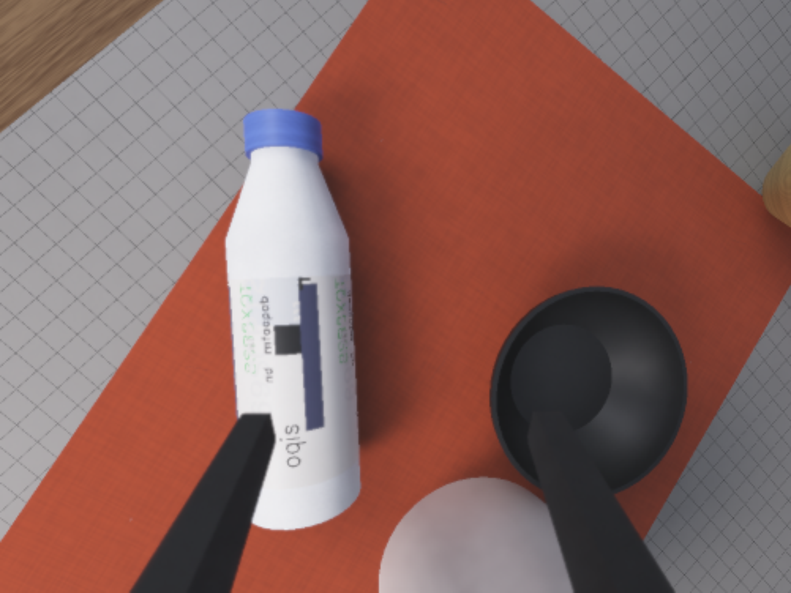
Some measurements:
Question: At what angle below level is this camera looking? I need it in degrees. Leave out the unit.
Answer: 81

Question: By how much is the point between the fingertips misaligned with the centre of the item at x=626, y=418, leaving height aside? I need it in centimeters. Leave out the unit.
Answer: 9.8

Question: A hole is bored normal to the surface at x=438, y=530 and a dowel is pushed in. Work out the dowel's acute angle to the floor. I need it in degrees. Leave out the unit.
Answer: 5

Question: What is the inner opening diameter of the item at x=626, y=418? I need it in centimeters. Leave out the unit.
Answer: 9.3

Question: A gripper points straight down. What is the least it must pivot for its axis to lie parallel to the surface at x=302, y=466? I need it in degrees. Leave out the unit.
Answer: 83

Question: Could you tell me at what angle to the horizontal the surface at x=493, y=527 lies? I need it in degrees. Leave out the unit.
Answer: 86

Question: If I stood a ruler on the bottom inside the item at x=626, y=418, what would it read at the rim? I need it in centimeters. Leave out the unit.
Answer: 2.5

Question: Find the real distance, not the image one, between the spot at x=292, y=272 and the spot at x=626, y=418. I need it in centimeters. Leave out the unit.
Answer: 18.0

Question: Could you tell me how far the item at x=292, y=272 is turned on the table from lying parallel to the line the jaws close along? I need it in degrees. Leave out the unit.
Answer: 88

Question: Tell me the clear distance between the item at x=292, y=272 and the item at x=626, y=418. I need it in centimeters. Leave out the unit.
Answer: 5.8

